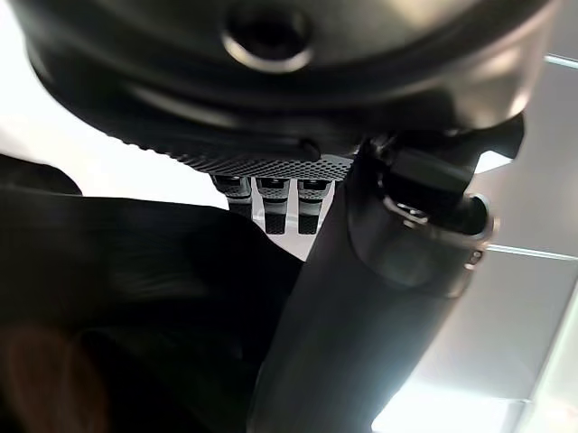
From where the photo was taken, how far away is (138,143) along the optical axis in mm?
61

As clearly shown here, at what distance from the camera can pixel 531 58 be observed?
41 mm

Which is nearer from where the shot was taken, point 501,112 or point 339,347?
point 501,112

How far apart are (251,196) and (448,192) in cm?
11.0

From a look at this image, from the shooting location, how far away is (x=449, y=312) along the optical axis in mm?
68

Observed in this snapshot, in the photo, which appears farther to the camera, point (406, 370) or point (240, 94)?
point (406, 370)

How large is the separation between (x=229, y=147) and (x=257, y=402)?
9.6 centimetres

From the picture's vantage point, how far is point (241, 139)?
0.217 ft

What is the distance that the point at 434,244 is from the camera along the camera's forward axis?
0.191ft

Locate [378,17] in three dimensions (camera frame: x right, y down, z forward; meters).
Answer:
(0.012, -0.034, 0.044)

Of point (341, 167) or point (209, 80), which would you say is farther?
point (341, 167)

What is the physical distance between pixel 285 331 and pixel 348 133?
0.063 m

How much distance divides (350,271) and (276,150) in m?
0.036

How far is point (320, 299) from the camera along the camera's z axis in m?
0.075

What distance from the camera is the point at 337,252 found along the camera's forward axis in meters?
0.070

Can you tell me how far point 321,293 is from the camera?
0.243ft

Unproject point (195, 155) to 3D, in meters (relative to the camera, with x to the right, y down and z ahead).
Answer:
(-0.029, -0.019, 0.074)

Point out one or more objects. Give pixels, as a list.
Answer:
- dark cloth (117, 298)
